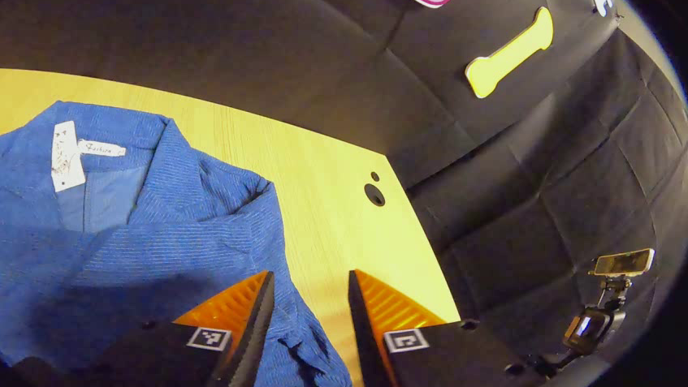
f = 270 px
Operator: Let me know the depth of the point at x=160, y=51. Round it. Write numbers in words.
Robot: nineteen centimetres
Operator: Let me know the depth of the point at x=116, y=311. Round it. Write numbers in words.
Robot: ten centimetres
Operator: Let me know the depth of the point at x=156, y=346. Round it. Write numbers in words.
Robot: five centimetres
Operator: Let me know the depth of the point at x=237, y=17. Round it. Write numbers in words.
Robot: twenty centimetres
Operator: Let me know the depth of the point at x=364, y=354. Round it. Write numbers in words.
Robot: eight centimetres
Operator: Let me know the depth of the point at x=371, y=127. Round it. Write numbers in words.
Robot: forty-six centimetres
